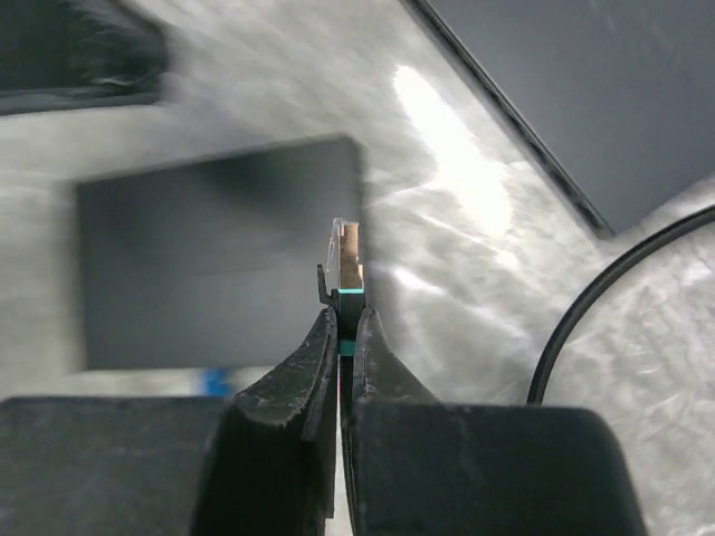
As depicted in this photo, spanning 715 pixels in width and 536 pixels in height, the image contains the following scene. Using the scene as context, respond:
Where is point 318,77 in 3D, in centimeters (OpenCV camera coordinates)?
(-2.3, -9.4, 21.9)

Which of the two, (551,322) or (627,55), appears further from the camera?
(551,322)

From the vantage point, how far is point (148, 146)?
0.244 meters

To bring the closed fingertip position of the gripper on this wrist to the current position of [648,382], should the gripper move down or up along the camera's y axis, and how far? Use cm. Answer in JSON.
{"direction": "down", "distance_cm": 3.0}

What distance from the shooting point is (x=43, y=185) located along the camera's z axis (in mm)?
263

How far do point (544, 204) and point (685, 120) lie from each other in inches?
2.26

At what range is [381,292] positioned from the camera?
8.29 inches

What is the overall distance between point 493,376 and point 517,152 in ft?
0.332

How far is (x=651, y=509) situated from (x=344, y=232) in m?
0.175

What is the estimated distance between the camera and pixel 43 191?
0.862 ft

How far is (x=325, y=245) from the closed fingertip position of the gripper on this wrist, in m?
0.051

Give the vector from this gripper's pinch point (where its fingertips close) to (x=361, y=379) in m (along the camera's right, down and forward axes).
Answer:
(0.004, 0.004, -0.062)

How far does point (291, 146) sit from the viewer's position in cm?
19.6

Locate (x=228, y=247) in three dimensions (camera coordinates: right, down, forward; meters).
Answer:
(-0.063, -0.008, 0.203)

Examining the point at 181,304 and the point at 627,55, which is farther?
the point at 181,304

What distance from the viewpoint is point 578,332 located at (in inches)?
7.44

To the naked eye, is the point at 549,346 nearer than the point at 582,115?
No

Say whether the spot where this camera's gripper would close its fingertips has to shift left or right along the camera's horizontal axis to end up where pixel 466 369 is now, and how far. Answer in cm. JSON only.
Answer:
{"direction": "right", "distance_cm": 5.1}

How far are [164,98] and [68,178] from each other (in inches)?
7.76

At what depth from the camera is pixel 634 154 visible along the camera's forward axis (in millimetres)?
161

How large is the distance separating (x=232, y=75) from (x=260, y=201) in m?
0.082

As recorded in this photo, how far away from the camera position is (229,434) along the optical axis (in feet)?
0.118

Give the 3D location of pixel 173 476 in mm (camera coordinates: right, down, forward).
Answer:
(-13, 15, 30)

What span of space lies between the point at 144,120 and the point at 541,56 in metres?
0.206

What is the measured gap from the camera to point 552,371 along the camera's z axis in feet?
0.629
